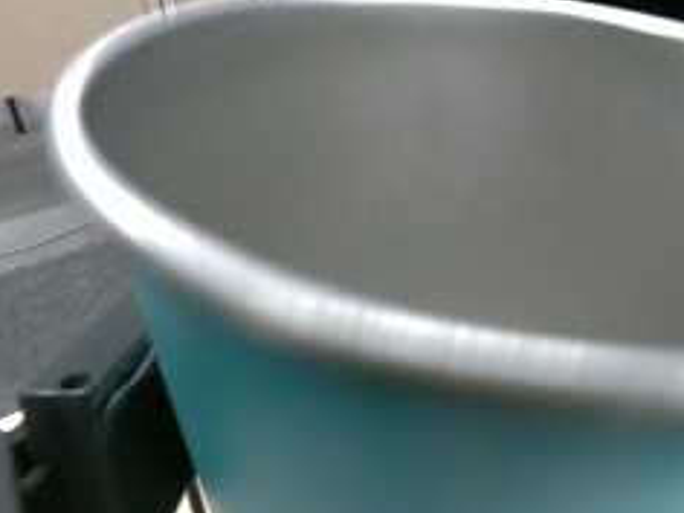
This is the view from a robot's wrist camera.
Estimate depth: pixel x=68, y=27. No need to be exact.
4 ft

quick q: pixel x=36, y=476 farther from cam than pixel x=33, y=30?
no

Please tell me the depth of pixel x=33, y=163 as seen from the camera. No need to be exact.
6 ft

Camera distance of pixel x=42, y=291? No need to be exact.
4 ft

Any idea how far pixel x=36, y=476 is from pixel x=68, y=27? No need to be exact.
5 ft

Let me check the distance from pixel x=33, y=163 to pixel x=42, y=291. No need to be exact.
2 ft

